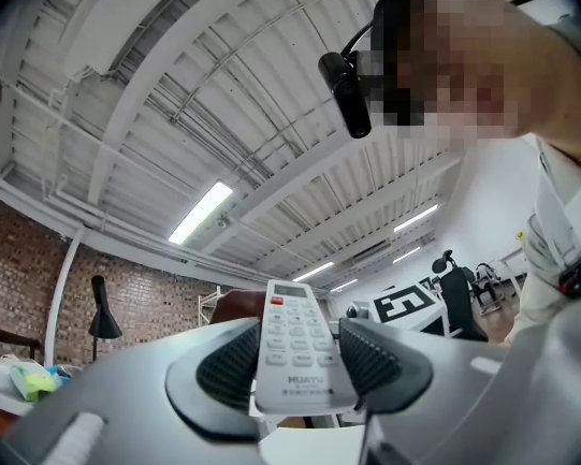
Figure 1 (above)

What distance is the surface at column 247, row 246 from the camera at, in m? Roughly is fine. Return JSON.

{"estimate_m": 3.4}

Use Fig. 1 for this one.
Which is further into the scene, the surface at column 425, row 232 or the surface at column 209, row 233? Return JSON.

{"estimate": "surface at column 425, row 232"}

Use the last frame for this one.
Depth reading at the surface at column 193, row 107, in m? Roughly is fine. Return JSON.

{"estimate_m": 1.3}

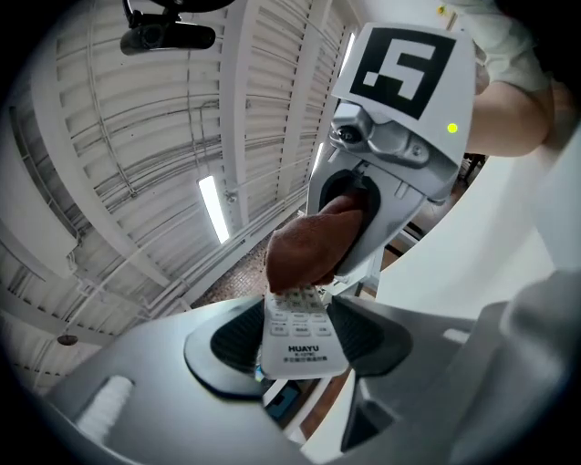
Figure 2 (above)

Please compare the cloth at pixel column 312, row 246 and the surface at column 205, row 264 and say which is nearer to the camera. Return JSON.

{"estimate": "cloth at pixel column 312, row 246"}

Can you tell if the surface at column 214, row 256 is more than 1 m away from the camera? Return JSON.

{"estimate": true}

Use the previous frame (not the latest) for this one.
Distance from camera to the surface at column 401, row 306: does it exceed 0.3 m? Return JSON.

{"estimate": false}

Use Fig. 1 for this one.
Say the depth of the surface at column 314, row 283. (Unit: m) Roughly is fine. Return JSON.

{"estimate_m": 5.3}

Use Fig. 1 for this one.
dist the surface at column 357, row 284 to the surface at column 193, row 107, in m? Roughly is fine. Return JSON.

{"estimate_m": 6.1}

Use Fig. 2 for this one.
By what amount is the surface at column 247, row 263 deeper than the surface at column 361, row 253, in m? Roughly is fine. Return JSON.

{"estimate_m": 2.8}

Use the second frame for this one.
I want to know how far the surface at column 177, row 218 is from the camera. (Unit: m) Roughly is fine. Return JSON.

{"estimate_m": 1.8}

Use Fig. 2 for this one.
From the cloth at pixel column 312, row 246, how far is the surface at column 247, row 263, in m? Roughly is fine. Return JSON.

{"estimate_m": 3.0}

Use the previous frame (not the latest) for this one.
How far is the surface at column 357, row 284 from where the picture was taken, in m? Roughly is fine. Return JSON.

{"estimate_m": 5.3}

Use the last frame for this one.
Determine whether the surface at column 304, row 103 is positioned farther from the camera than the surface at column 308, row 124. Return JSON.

{"estimate": false}

